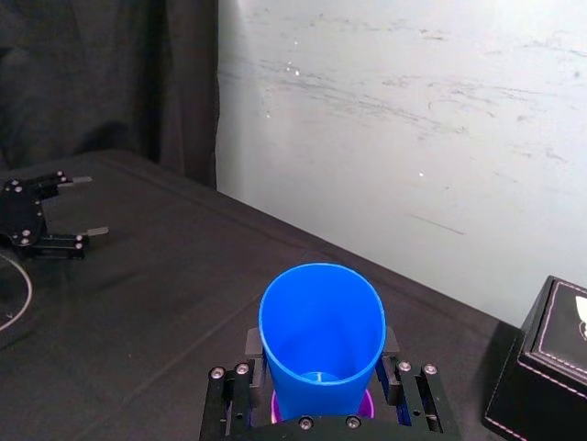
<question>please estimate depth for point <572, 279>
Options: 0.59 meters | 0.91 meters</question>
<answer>0.59 meters</answer>
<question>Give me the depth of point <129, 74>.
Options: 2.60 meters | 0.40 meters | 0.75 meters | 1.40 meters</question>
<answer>0.75 meters</answer>
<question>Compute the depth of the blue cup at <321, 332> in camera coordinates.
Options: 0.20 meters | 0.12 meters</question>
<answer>0.20 meters</answer>
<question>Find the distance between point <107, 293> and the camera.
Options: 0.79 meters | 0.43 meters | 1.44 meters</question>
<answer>0.43 meters</answer>
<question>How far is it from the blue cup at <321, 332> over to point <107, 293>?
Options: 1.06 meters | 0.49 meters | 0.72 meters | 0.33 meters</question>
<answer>0.33 meters</answer>
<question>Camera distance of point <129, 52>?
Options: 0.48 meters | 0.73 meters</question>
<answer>0.73 meters</answer>
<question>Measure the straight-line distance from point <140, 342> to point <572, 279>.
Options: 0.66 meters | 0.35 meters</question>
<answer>0.66 meters</answer>
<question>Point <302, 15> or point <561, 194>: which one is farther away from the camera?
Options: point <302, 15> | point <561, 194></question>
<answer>point <302, 15></answer>
